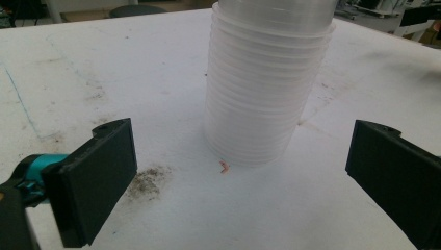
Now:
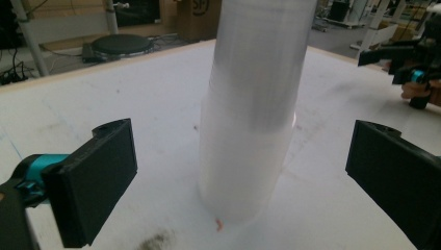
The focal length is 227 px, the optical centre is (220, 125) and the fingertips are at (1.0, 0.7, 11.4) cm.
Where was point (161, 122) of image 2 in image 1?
[169, 67]
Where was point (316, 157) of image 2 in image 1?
[343, 114]
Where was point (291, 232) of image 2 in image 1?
[310, 183]
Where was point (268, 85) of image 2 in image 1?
out of view
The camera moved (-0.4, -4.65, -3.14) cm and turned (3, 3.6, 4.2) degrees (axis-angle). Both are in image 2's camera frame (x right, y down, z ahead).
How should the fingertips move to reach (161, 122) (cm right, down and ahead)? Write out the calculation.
Same point in image 1: (169, 67)
Lens distortion: small
Corrected for the turn = (169, 67) rotated by (-3, -3.6, -4.2) degrees = (151, 83)
Parallax in y = 83 - 122 = -39 px
Pixels from centre = 83 - 125 = -42 px
Depth = (focal length * move down - pixels from centre * move ahead) / parallax = (227 * (-4.65) - (-42) * (-3.14)) / (-39) = (-1055.55 - 131.88) / (-39) = -1187.43 / (-39) = 30.4 cm
Right of the camera = (x - centre x) * depth / focal length = (161 - 220) * 30.4 / 227 = -7.9 cm
Down from the camera = (y - centre y) * depth / focal length = (122 - 125) * 30.4 / 227 = -0.4 cm
From the fingertips = (right, down, depth) - fingertips = (-7.9, -0.4, 30.4) - (1.0, 0.7, 11.4) = (-8.9, -1.1, 19.0) cm
Between the fingers? no
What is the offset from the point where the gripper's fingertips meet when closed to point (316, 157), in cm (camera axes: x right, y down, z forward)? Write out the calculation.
Same point in image 1: (343, 114)
Lens distortion: small
Corrected for the turn = (343, 114) rotated by (-3, -3.6, -4.2) degrees = (324, 118)
Parallax in y = 118 - 157 = -39 px
Pixels from centre = 118 - 125 = -7 px
Depth = (focal length * move down - pixels from centre * move ahead) / parallax = (227 * (-4.65) - (-7) * (-3.14)) / (-39) = (-1055.55 - 21.98) / (-39) = -1077.53 / (-39) = 27.6 cm
Right of the camera = (x - centre x) * depth / focal length = (316 - 220) * 27.6 / 227 = 11.7 cm
Down from the camera = (y - centre y) * depth / focal length = (157 - 125) * 27.6 / 227 = 3.9 cm
From the fingertips = (right, down, depth) - fingertips = (11.7, 3.9, 27.6) - (1.0, 0.7, 11.4) = (10.7, 3.2, 16.2) cm
Between the fingers? no
